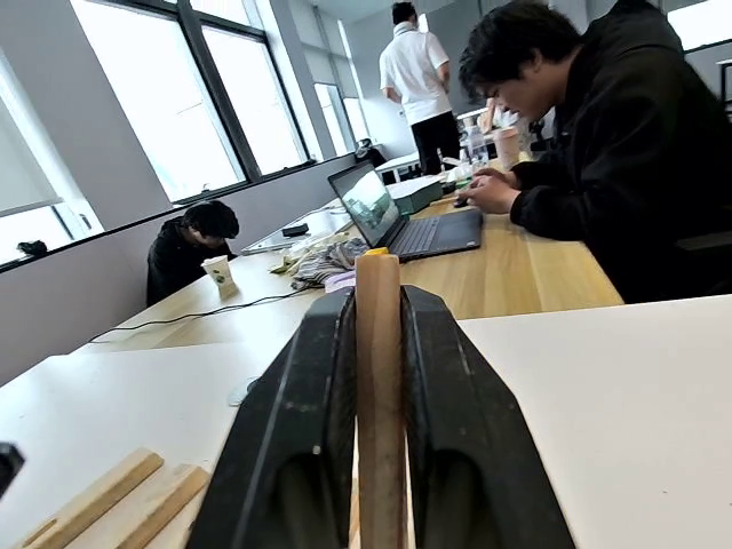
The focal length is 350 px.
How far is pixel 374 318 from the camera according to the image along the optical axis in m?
0.09

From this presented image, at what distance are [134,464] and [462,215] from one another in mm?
920

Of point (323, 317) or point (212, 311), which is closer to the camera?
point (323, 317)

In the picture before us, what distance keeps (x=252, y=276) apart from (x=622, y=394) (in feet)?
3.40

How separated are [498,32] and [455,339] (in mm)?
901

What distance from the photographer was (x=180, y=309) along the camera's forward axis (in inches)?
39.78

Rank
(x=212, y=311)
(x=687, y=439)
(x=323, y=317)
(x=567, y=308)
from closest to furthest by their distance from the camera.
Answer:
1. (x=323, y=317)
2. (x=687, y=439)
3. (x=567, y=308)
4. (x=212, y=311)

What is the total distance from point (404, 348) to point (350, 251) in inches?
34.19

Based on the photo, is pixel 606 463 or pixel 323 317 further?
pixel 606 463

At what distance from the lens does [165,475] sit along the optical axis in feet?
1.26

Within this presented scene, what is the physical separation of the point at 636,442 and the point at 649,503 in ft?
0.17

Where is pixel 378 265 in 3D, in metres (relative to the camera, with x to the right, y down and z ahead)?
(0.001, -0.004, 0.089)

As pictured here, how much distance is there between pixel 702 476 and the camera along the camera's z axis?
22.9 centimetres

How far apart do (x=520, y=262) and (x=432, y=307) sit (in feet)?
2.08

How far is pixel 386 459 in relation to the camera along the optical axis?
0.291ft

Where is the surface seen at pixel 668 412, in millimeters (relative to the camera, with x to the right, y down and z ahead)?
(238, 105, 280)

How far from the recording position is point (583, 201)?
0.66 m

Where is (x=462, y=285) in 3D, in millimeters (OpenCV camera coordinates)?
(163, 4, 640)

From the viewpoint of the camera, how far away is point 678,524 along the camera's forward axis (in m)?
0.21

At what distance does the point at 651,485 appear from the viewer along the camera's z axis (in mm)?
235

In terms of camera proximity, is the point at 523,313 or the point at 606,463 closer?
the point at 606,463

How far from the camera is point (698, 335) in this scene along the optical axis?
1.122 feet

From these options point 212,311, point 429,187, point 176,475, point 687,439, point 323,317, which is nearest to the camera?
point 323,317
